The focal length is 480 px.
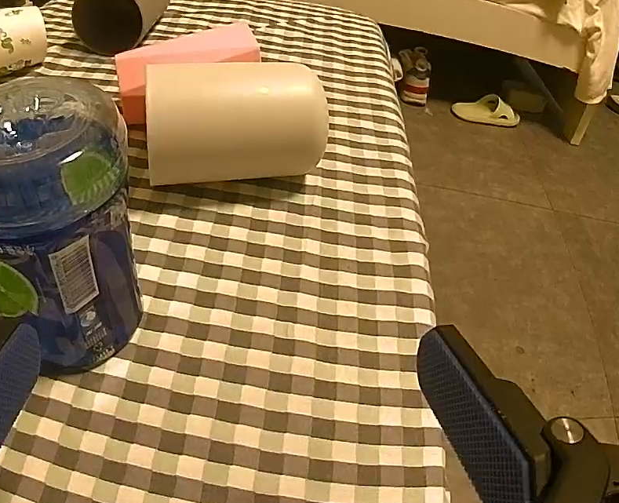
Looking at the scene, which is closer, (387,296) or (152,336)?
(152,336)

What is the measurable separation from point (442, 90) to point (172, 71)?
145.6 cm

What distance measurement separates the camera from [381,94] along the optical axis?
0.394 m

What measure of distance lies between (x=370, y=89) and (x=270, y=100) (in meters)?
0.173

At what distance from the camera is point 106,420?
0.180 meters

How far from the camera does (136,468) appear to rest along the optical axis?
17.0 cm

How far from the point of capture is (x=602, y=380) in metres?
0.845

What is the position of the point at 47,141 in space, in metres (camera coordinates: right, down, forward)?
(-0.082, -0.033, 0.133)

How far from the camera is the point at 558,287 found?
3.300 feet

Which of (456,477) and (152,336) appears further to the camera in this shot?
(456,477)

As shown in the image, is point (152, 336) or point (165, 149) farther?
point (165, 149)

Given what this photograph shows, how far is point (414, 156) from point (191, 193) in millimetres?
1053

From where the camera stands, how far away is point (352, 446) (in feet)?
0.635

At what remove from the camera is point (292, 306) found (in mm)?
238

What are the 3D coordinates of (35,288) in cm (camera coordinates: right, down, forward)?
(-9.3, 1.5, 14.8)

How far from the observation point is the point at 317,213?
0.286 metres

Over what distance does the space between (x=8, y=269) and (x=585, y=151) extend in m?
1.725

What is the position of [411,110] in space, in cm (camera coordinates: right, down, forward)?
(32.0, -41.9, 141.2)

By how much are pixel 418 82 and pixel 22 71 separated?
1254 mm

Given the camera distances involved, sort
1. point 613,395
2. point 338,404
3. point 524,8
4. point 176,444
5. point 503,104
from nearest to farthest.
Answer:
point 176,444
point 338,404
point 613,395
point 524,8
point 503,104

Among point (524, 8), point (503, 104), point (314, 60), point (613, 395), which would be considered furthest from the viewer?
point (503, 104)

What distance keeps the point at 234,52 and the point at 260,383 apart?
0.678ft

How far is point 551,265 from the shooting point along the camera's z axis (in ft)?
3.451
